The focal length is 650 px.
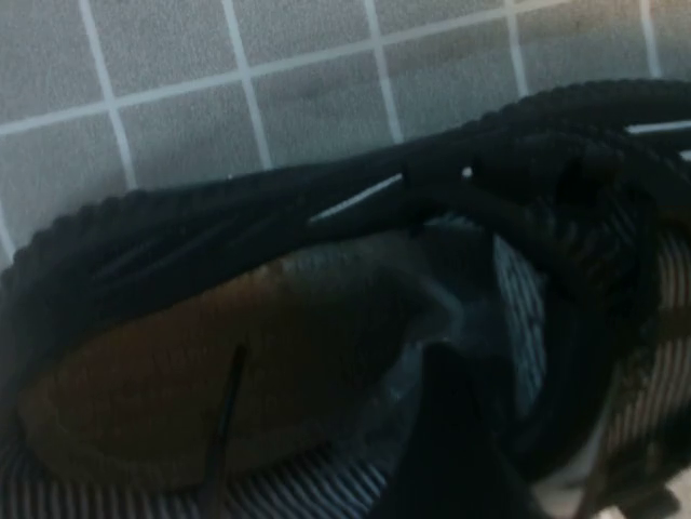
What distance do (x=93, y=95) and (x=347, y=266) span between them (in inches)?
3.42

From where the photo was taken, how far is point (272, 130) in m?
0.19

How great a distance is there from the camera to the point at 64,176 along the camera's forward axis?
0.617ft

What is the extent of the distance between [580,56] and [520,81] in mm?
18

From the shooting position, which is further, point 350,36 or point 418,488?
point 350,36

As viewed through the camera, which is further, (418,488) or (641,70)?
(641,70)

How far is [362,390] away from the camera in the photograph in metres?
0.19

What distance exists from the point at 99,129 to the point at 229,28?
0.153ft

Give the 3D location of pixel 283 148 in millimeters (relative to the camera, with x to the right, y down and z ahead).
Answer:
(-15, -35, 190)

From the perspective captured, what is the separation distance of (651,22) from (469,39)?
54 mm

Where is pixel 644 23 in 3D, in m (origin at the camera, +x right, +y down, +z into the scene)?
(0.089, -0.071, 0.190)

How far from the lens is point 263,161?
0.19 m

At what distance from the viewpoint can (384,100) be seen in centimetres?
19.0

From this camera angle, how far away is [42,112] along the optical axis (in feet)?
0.61

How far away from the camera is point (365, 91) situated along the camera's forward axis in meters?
0.19

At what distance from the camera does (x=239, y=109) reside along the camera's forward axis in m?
0.19

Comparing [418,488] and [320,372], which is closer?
[418,488]

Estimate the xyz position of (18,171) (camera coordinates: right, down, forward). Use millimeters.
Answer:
(-91, -27, 188)

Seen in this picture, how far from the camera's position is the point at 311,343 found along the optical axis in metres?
0.19

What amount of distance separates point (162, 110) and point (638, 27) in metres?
0.14

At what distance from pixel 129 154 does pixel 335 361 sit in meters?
0.09
